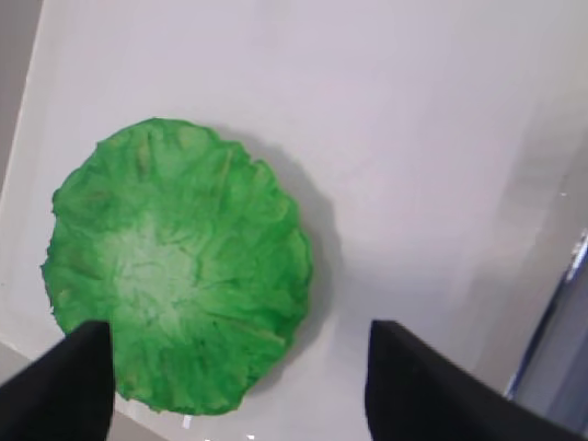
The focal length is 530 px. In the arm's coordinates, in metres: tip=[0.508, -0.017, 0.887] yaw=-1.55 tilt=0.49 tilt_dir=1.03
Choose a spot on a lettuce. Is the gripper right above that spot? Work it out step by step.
Lettuce: pixel (177, 264)
Where the gripper would land: (339, 280)
Offset right in the image ≈ -0.055 m
Offset up in the image ≈ 0.007 m
Image right, in the arm's axes = (cos(yaw), sin(yaw)) = (cos(-1.55), sin(-1.55)) = (0.021, -1.000)
Image up, in the arm's axes = (-sin(yaw), cos(yaw)) = (1.000, 0.021)
Move = offset right × image right + offset up × image up = -0.055 × (0.021, -1.000) + 0.007 × (1.000, 0.021) = (0.006, 0.055) m
Target = tip + move = (0.508, -0.017) + (0.006, 0.055) = (0.514, 0.038) m
Distance to move = √(0.006² + 0.055²) = 0.055 m
Lined up (within 0.02 m)? 0.055 ≥ 0.02, so no
